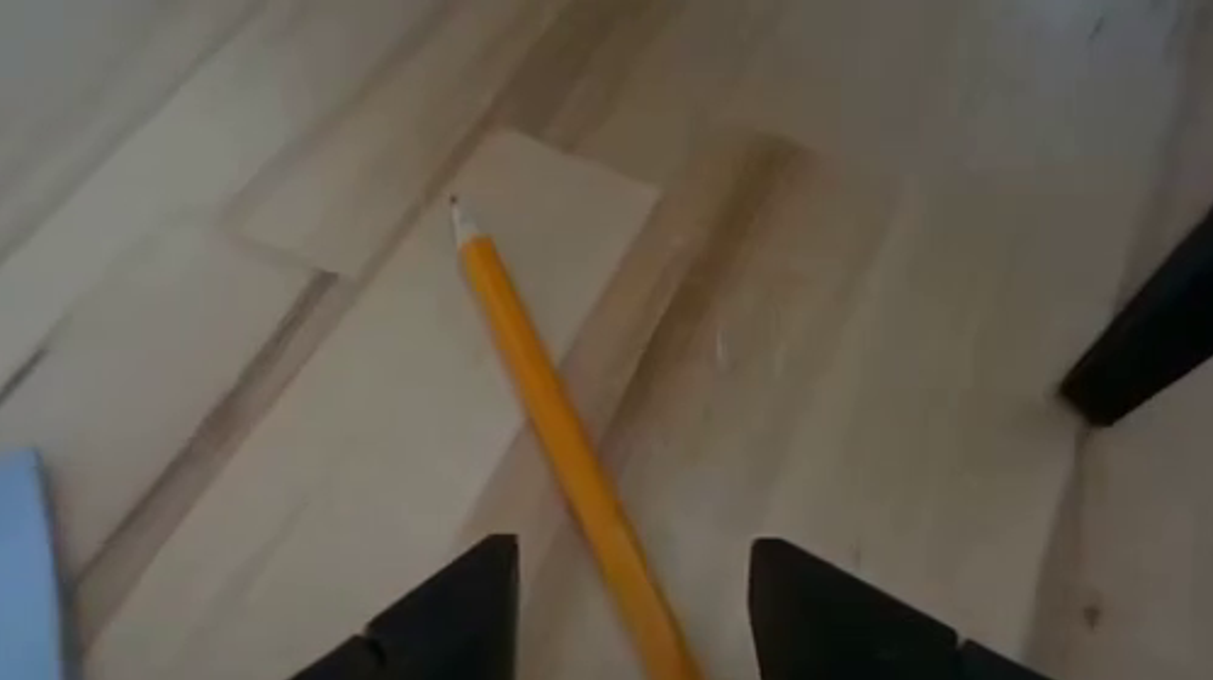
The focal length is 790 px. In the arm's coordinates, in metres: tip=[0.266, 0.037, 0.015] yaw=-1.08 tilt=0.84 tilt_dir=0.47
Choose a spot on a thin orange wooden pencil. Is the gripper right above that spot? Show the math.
Thin orange wooden pencil: at (582, 496)
Spot straight below the gripper: (634, 623)
Offset right in the image ≈ -0.009 m
Offset up in the image ≈ 0.022 m
Image right, in the arm's axes = (cos(yaw), sin(yaw)) = (cos(-1.08), sin(-1.08)) = (0.471, -0.882)
Image up, in the arm's axes = (-sin(yaw), cos(yaw)) = (0.882, 0.471)
Move = offset right × image right + offset up × image up = -0.009 × (0.471, -0.882) + 0.022 × (0.882, 0.471) = (0.015, 0.018) m
Goal = tip + move = (0.266, 0.037) + (0.015, 0.018) = (0.281, 0.055) m
Length of the move = √(0.015² + 0.018²) = 0.023 m
Lined up (within 0.02 m)? 0.023 ≥ 0.02, so no
